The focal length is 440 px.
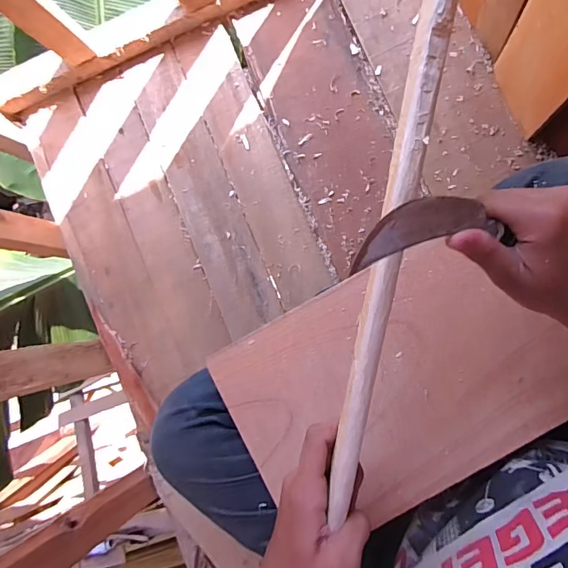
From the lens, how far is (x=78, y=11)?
129.2 cm

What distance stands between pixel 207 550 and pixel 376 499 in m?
0.39

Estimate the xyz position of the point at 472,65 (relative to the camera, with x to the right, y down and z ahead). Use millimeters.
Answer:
(278, -322, 605)

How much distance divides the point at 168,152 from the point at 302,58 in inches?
10.16

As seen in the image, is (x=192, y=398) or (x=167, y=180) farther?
(x=167, y=180)

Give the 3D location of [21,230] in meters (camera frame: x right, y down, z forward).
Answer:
(-0.367, -0.078, 0.669)

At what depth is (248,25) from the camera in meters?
0.69

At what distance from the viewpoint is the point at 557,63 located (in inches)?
17.23

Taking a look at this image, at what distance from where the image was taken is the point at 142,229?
727 millimetres

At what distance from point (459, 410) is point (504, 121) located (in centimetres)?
43.2

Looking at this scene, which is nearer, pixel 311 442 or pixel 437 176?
pixel 311 442

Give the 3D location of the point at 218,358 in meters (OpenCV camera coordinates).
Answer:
(-0.060, 0.070, 0.437)

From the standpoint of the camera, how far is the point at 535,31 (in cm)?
45.5

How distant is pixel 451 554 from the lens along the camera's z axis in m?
0.35

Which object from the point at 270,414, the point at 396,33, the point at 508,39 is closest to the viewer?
the point at 270,414

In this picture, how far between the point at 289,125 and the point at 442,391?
0.46 metres

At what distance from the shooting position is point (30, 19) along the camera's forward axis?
1.999ft

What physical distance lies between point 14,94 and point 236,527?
758 millimetres

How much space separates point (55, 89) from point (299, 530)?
0.74 metres

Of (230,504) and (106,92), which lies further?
(106,92)

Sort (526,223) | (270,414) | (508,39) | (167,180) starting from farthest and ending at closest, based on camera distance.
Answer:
1. (167,180)
2. (508,39)
3. (270,414)
4. (526,223)

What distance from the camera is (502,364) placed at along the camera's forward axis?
38.8cm

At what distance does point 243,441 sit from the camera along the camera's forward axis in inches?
16.99
